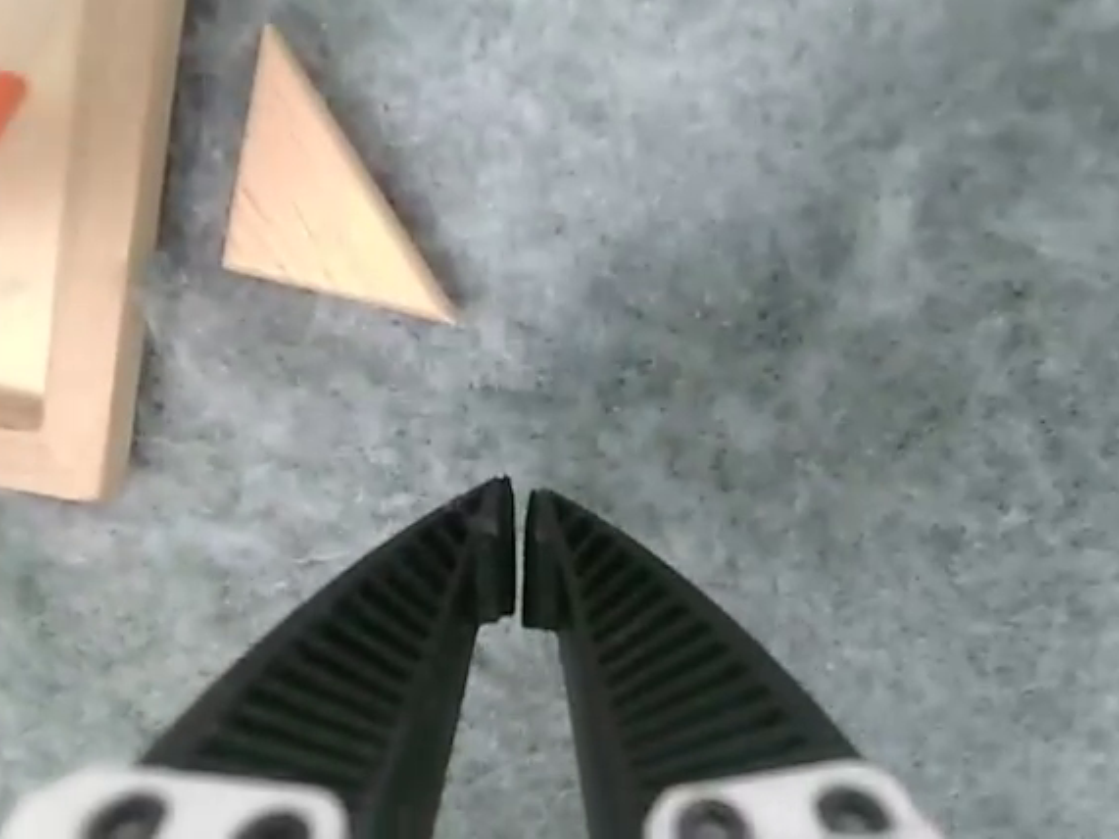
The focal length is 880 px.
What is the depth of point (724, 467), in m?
0.140
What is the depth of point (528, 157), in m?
0.132
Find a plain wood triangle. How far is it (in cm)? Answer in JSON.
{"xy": [322, 200], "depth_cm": 12.7}
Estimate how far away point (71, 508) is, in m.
0.140
